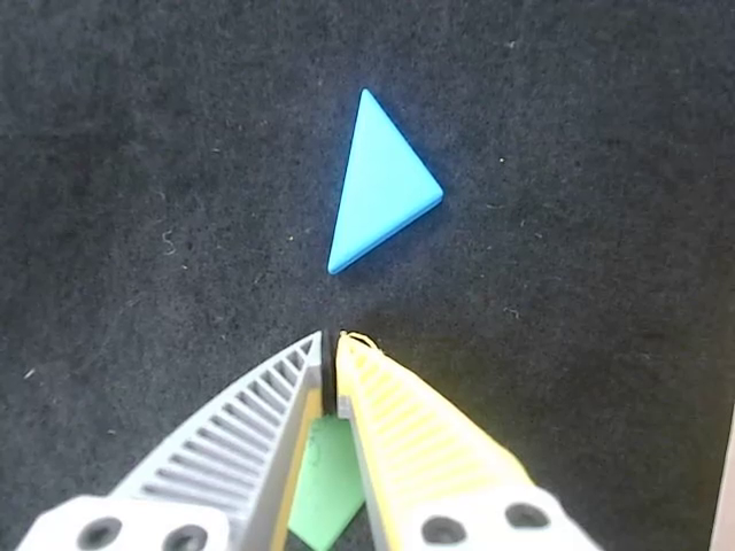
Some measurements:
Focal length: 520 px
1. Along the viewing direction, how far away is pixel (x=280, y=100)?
13.9 centimetres
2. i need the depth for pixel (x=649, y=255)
12.8 centimetres
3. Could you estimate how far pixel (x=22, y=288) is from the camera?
14.2 centimetres
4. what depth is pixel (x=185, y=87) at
14.2 centimetres
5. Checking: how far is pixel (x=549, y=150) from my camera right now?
13.2 centimetres
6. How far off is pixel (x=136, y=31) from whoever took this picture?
14.4 centimetres
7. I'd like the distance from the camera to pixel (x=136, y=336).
13.7 centimetres
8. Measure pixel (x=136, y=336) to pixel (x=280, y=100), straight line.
7.3 centimetres
